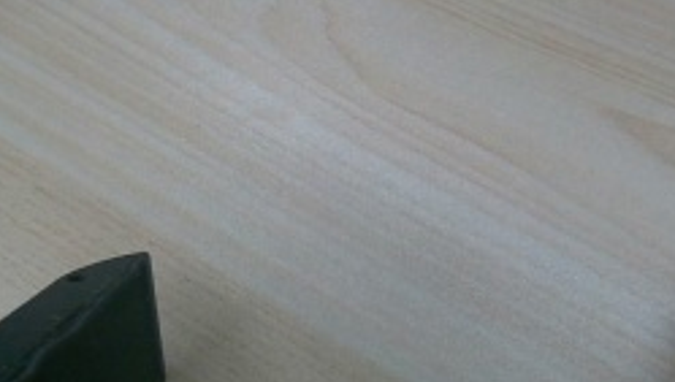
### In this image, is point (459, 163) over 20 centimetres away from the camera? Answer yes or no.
no

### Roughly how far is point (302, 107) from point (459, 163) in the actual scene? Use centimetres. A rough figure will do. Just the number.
4

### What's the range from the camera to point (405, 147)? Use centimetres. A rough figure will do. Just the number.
12

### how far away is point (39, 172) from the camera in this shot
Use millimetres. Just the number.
122

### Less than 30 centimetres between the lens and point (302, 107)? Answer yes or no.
yes

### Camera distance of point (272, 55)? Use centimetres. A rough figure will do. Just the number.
13

